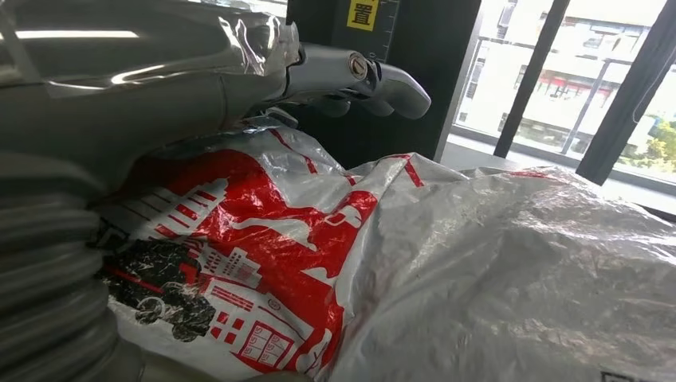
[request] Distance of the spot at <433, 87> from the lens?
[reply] approximately 243 mm
